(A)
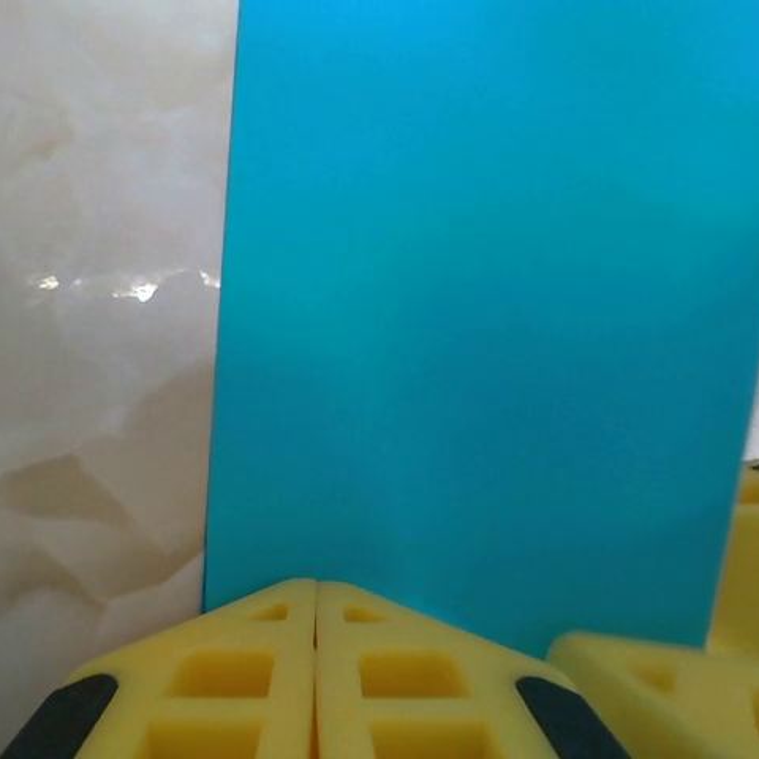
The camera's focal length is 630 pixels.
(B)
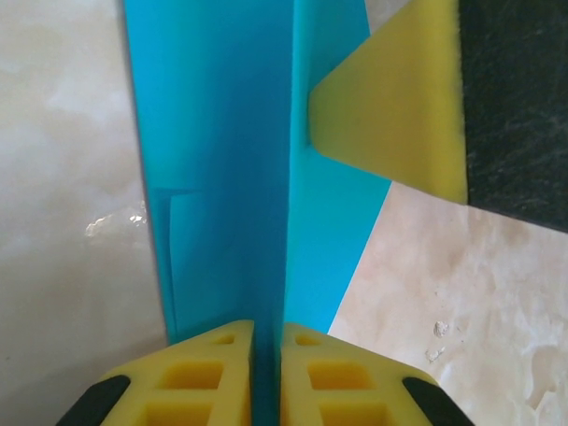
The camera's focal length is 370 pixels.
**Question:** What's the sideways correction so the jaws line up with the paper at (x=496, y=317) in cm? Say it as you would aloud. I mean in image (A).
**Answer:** right three centimetres

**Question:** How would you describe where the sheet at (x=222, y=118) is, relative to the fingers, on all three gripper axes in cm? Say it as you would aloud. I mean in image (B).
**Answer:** left one centimetre, up five centimetres, forward three centimetres

